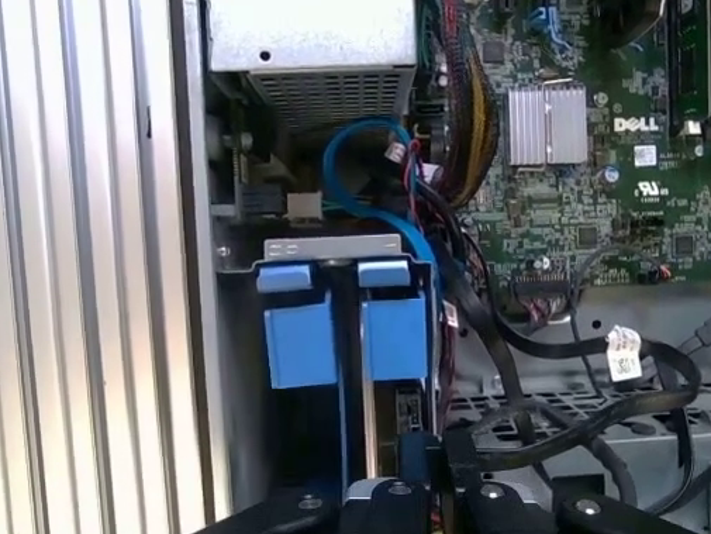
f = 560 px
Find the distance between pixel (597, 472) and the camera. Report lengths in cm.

The depth is 23.9 centimetres.

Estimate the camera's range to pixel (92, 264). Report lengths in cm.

It's roughly 33.7 centimetres from the lens.

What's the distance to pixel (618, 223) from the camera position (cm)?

Depth: 31.1 centimetres.

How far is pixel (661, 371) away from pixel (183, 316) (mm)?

approx 263 millimetres

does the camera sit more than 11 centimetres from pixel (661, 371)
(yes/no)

Yes

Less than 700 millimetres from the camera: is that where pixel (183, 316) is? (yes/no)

Yes

